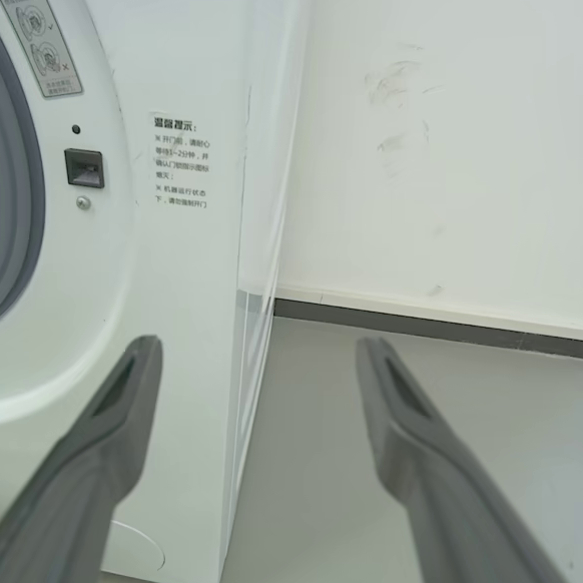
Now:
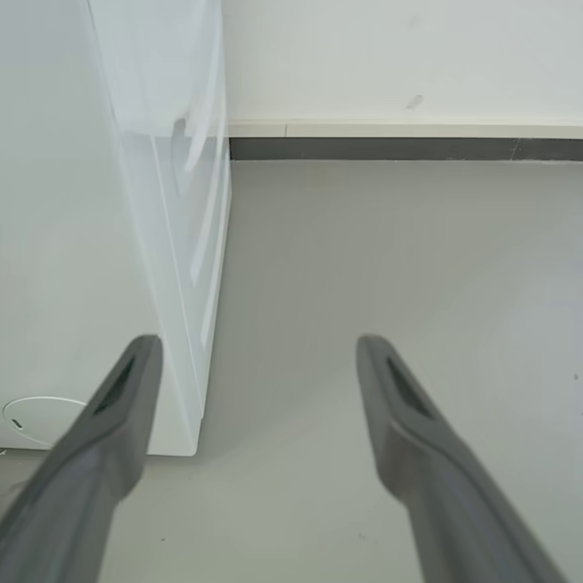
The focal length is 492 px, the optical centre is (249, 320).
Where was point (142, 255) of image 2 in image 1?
[225, 420]
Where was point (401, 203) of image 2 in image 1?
[418, 376]
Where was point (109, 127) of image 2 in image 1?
[229, 338]
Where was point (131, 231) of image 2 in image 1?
[222, 403]
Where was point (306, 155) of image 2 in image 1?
[337, 321]
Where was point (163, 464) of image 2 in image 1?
out of view
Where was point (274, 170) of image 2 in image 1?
[309, 331]
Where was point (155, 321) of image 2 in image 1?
[219, 469]
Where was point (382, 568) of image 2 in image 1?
out of view
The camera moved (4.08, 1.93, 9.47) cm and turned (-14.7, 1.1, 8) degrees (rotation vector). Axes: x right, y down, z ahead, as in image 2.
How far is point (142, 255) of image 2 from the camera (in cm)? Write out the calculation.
In image 1: (225, 420)
Lens distortion: small
Without the rotation = (225, 420) rotated by (14.7, -1.1, -8) degrees = (221, 296)
Disparity in x = 221 - 142 = 79 px
Pixels from centre = 221 - 249 = -28 px
Depth = (focal length × move right - pixels from centre × move ahead) / disparity = (492 × 4.08 - (-28) × 9.47) / 79 = (2007.36 - (-265.16)) / 79 = 2272.52 / 79 = 28.8 cm
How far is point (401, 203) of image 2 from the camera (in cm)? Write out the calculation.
In image 1: (418, 376)
Lens distortion: small
Without the rotation = (418, 376) rotated by (14.7, -1.1, -8) degrees = (406, 226)
Disparity in y = 226 - 203 = 23 px
Pixels from centre = 226 - 320 = -94 px
Depth = (focal length × move down - pixels from centre × move ahead) / disparity = (492 × 1.93 - (-94) × 9.47) / 23 = (949.56 - (-890.18)) / 23 = 1839.74 / 23 = 80.0 cm
